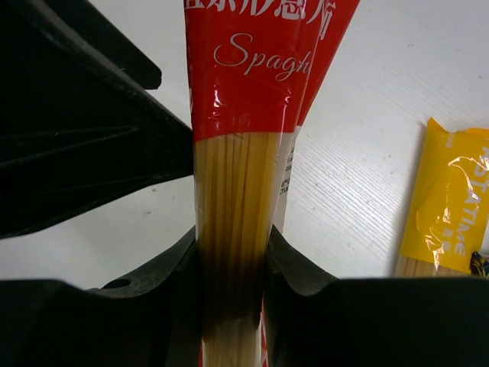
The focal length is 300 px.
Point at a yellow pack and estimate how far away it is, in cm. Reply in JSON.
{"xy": [448, 210], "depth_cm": 29.8}
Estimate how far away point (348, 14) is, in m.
0.115
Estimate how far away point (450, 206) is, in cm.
29.8
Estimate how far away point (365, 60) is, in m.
0.356
